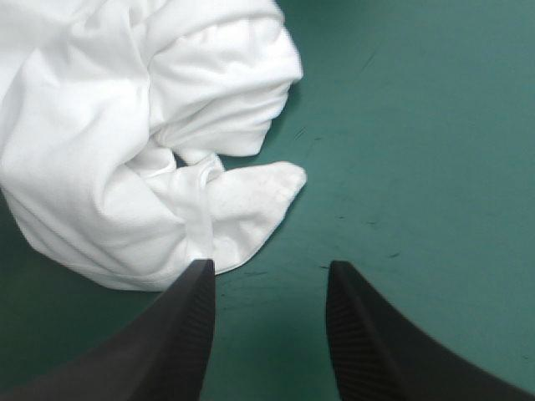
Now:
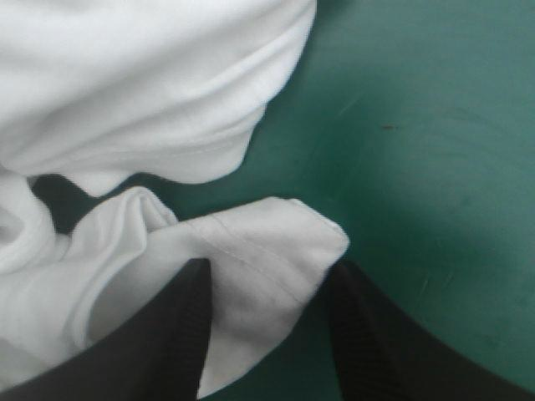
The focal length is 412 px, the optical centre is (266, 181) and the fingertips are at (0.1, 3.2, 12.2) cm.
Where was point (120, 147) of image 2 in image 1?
[216, 129]
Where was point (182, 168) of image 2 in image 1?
[238, 143]
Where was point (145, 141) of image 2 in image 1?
[227, 126]
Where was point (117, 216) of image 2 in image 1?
[207, 165]
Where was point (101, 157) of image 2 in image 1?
[206, 136]
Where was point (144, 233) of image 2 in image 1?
[218, 172]
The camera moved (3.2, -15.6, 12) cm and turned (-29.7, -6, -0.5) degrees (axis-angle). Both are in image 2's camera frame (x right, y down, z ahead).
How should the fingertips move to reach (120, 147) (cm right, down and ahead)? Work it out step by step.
In image 1: (216, 129)
Lens distortion: small
Corrected for the turn = (216, 129) rotated by (29.7, 6, 0.5) degrees = (255, -127)
Disparity in y = -127 − 147 = -274 px
Pixels from centre = -127 − 181 = -308 px
Depth = (focal length × move down − pixels from centre × move ahead) / disparity = (412 × (-15.6) − (-308) × 12) / (-274) = (-6427.2 − (-3696)) / (-274) = -2731.2 / (-274) = 10.0 cm
Right of the camera = (x − centre x) × depth / focal length = (120 − 266) × 10.0 / 412 = -3.5 cm
Down from the camera = (y − centre y) × depth / focal length = (147 − 181) × 10.0 / 412 = -0.8 cm
Offset = (right, down, depth) − fingertips = (-3.5, -0.8, 10.0) − (0.1, 3.2, 12.2) = (-3.6, -4.0, -2.2) cm
Between the fingers? no
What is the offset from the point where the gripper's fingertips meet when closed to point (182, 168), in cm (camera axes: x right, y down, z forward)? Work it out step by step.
In image 1: (238, 143)
Lens distortion: small
Corrected for the turn = (238, 143) rotated by (29.7, 6, 0.5) degrees = (282, -107)
Disparity in y = -107 − 168 = -275 px
Pixels from centre = -107 − 181 = -288 px
Depth = (focal length × move down − pixels from centre × move ahead) / disparity = (412 × (-15.6) − (-288) × 12) / (-275) = (-6427.2 − (-3456)) / (-275) = -2971.2 / (-275) = 10.8 cm
Right of the camera = (x − centre x) × depth / focal length = (182 − 266) × 10.8 / 412 = -2.2 cm
Down from the camera = (y − centre y) × depth / focal length = (168 − 181) × 10.8 / 412 = -0.3 cm
Offset = (right, down, depth) − fingertips = (-2.2, -0.3, 10.8) − (0.1, 3.2, 12.2) = (-2.3, -3.5, -1.4) cm
Between the fingers? no
